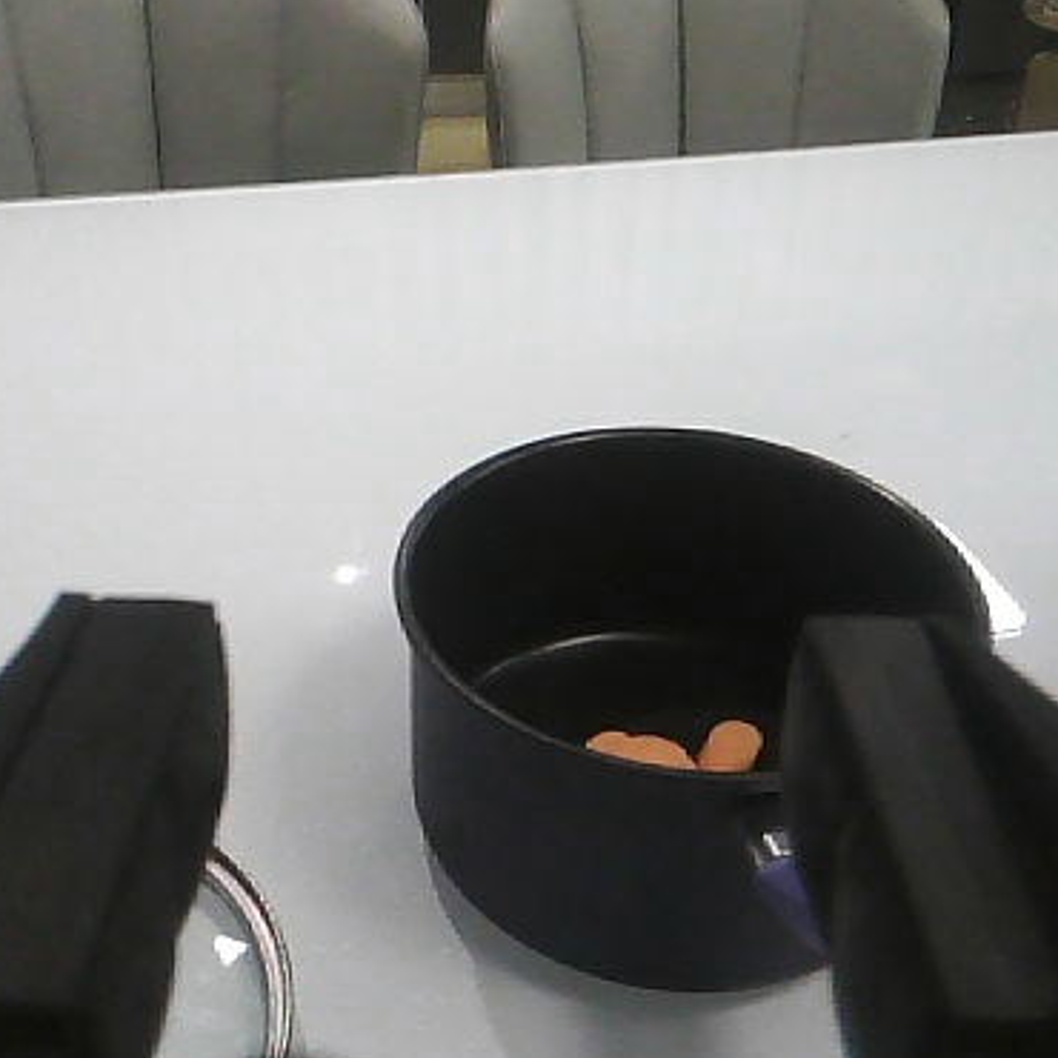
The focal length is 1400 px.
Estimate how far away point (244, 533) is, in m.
0.574
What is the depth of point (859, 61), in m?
1.410
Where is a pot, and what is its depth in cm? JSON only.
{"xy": [601, 579], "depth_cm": 49.7}
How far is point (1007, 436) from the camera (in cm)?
66.5
